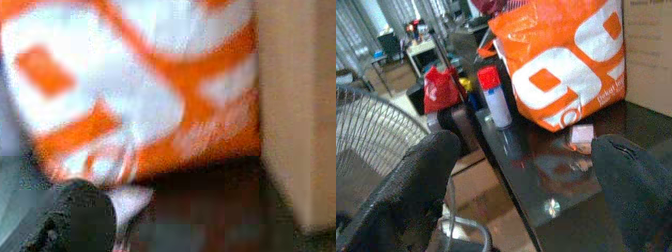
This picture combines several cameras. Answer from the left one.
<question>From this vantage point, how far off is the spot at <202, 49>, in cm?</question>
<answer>approx. 46.3 cm</answer>
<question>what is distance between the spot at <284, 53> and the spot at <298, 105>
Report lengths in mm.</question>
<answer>approx. 49 mm</answer>
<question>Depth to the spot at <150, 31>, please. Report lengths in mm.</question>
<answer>approx. 455 mm</answer>
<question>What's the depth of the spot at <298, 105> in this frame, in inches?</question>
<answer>approx. 15.0 in</answer>
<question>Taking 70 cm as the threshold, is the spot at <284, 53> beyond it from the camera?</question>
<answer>no</answer>
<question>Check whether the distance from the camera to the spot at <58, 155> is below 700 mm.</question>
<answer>yes</answer>
